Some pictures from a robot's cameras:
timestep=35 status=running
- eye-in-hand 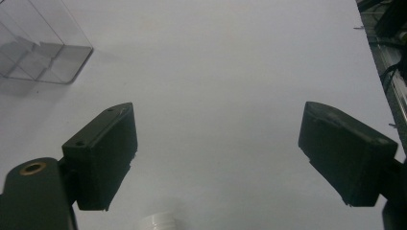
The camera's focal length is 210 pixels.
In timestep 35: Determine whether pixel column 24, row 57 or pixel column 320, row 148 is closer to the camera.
Pixel column 320, row 148.
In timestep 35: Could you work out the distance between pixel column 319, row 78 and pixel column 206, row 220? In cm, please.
16.1 centimeters.
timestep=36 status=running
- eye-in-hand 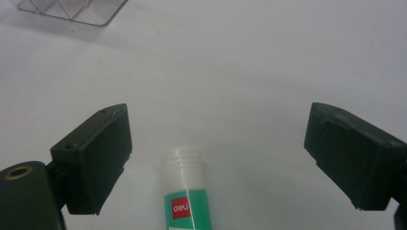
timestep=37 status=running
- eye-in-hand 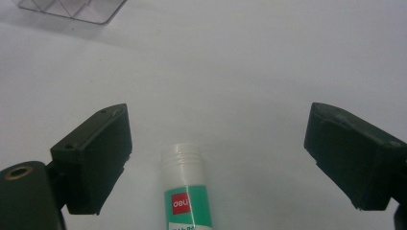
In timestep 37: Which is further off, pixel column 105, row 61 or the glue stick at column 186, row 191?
Pixel column 105, row 61.
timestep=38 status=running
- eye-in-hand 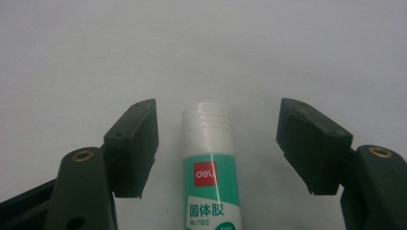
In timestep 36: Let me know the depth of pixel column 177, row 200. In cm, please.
11.1 centimeters.
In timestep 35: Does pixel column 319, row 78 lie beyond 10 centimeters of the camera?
Yes.
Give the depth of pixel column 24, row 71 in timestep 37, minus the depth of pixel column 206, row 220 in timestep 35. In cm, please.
5.5 centimeters.
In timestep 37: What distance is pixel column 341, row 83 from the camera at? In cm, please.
16.9 centimeters.
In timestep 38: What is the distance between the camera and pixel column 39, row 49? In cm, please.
15.2 centimeters.
